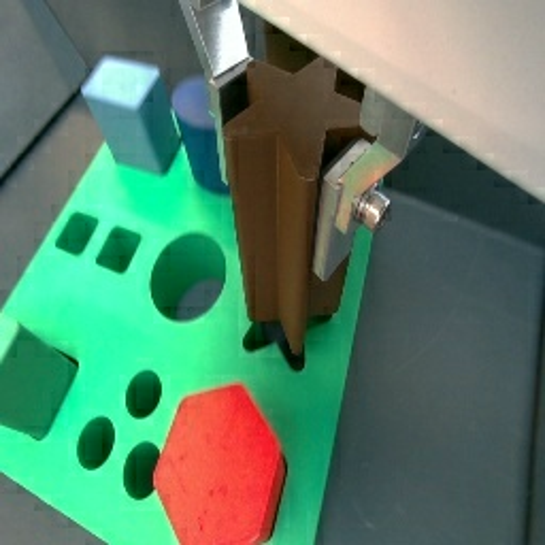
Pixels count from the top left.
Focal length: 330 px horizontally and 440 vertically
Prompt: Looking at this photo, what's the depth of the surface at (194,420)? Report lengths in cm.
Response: about 13.7 cm

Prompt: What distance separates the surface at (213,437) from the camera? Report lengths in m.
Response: about 0.134 m

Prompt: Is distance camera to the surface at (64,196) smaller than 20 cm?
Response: no

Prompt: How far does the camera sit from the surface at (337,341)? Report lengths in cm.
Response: about 19.8 cm

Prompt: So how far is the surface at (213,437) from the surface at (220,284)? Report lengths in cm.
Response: about 15.0 cm

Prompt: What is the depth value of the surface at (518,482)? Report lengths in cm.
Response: about 20.6 cm

